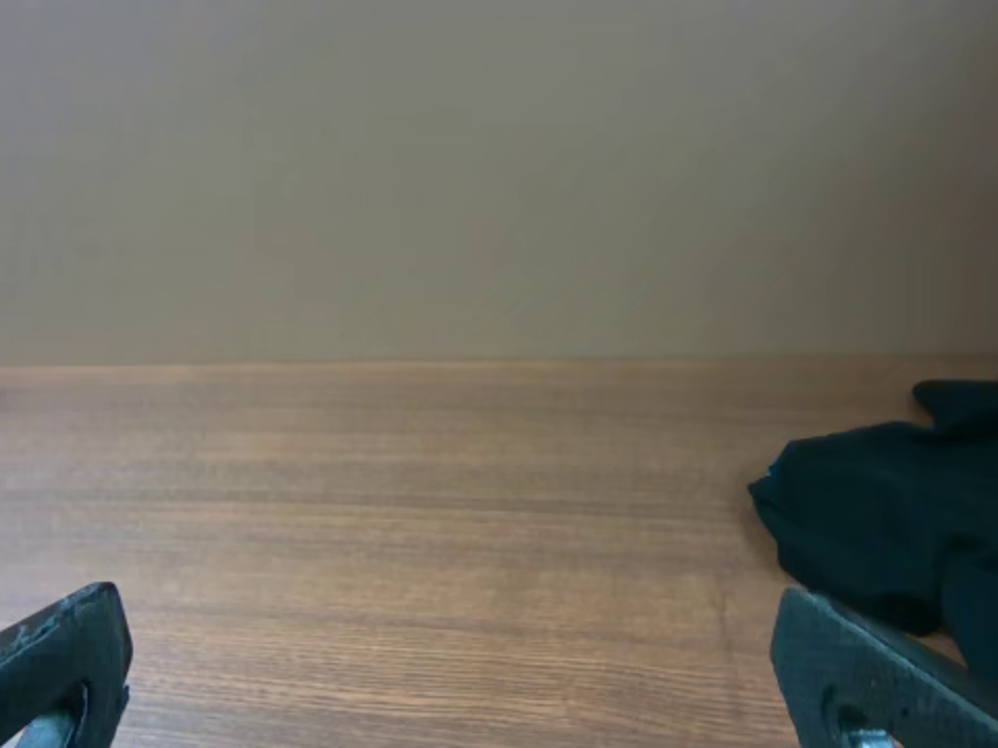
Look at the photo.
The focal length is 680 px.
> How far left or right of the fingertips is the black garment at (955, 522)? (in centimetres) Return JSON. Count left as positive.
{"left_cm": -25.4}
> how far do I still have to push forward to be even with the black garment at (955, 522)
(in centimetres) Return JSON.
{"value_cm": 21.4}
